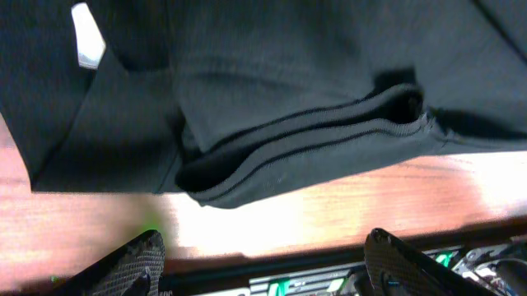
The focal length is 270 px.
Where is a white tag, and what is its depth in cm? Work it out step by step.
Pixel: (86, 37)
Edges: (76, 37), (100, 34)
Span in pixels = √((100 − 76)² + (37 − 34)²) = 24 px
Actual span ≈ 1.2 cm
Distance = focal length × actual span ÷ span in pixels = 270 × 1.2 ÷ 24 = 13.5 cm
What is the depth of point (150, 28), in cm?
13.2
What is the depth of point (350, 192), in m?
0.261
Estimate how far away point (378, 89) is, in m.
0.171
